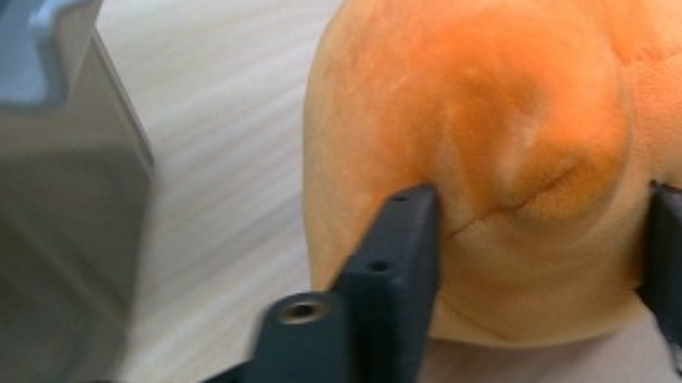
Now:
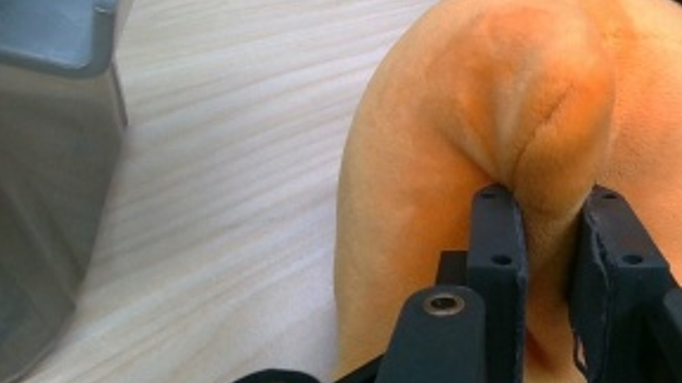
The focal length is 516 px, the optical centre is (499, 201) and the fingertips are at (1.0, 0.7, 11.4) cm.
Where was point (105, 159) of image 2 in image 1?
[139, 198]
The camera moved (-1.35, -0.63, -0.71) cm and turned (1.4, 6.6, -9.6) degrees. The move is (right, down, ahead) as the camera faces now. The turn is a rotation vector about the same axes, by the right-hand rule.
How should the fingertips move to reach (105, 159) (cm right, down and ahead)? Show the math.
Match in image 1: (139, 198)
Lens distortion: small
With the camera's turn undone = (139, 198) rotated by (-1.4, -6.6, 9.6) degrees = (48, 140)
Shift in x = 48 - 105 = -57 px
Pixels from centre = 48 - 499 = -451 px
Depth = (focal length * move right - pixels from centre * move ahead) / shift = (516 * (-1.35) - (-451) * (-0.71)) / (-57) = (-696.6 - 320.21) / (-57) = -1016.81 / (-57) = 17.8 cm
Right of the camera ~ -13.8 cm
Down from the camera ~ -1.5 cm
Offset = (right, down, depth) - fingertips = (-13.8, -1.5, 17.8) - (1.0, 0.7, 11.4) = (-14.8, -2.2, 6.4) cm
Would closing now pinch that exact spot? no
